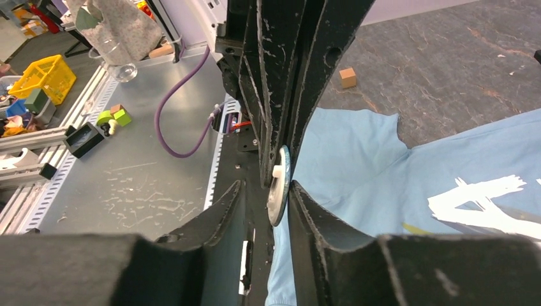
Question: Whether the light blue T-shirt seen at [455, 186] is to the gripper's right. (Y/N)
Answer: Y

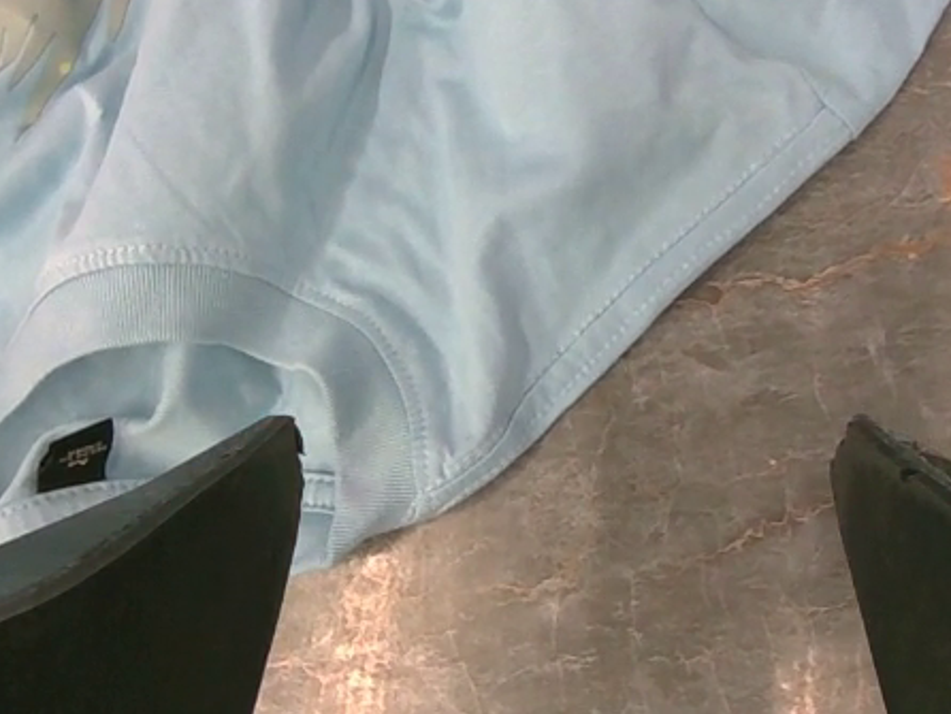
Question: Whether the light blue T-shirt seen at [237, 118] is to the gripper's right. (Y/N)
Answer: N

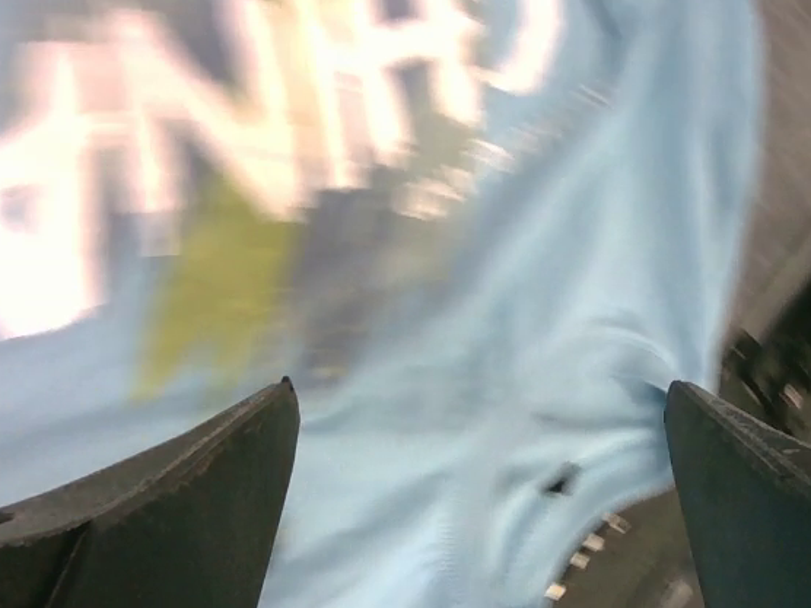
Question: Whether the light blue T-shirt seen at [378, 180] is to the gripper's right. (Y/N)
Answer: N

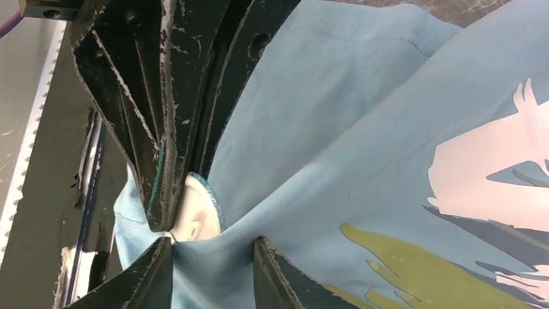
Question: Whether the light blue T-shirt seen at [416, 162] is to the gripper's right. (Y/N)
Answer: Y

